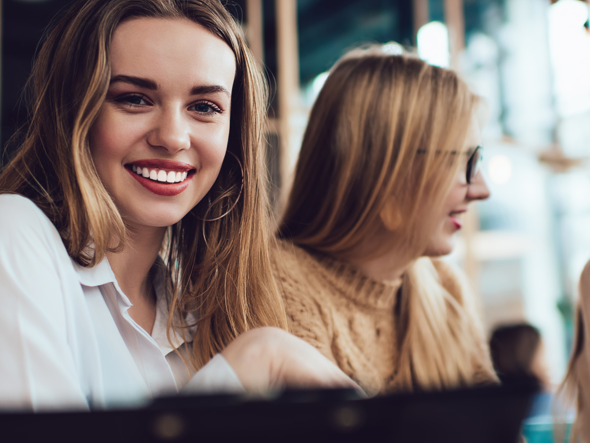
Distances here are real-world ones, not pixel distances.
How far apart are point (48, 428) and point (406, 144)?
4.26 ft

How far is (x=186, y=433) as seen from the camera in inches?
15.2

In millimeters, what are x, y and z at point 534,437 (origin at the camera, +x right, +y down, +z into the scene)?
(613, 551, 1780)

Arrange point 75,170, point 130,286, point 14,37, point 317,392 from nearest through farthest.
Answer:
1. point 317,392
2. point 75,170
3. point 130,286
4. point 14,37

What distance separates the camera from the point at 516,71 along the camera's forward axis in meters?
5.18

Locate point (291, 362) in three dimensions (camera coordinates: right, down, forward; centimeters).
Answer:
(0, 13, 64)

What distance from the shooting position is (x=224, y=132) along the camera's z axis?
1.11 metres

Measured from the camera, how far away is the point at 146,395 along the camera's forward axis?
0.91 meters

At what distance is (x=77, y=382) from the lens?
2.30 ft

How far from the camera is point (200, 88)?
3.38 feet

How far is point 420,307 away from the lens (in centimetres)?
170

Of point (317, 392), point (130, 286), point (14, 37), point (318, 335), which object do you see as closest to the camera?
point (317, 392)

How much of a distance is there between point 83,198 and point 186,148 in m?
0.18

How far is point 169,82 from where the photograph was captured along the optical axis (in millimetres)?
1003

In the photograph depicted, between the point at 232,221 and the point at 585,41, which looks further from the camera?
the point at 585,41

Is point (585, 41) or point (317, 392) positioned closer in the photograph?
point (317, 392)

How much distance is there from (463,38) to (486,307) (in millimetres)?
1857

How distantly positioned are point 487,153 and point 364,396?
4.64m

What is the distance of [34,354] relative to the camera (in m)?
0.66

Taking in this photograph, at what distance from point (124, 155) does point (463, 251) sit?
3839 mm

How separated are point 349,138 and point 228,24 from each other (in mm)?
549

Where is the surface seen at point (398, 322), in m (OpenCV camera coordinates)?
(0.26, 0.25, 1.72)

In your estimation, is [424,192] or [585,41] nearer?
[424,192]
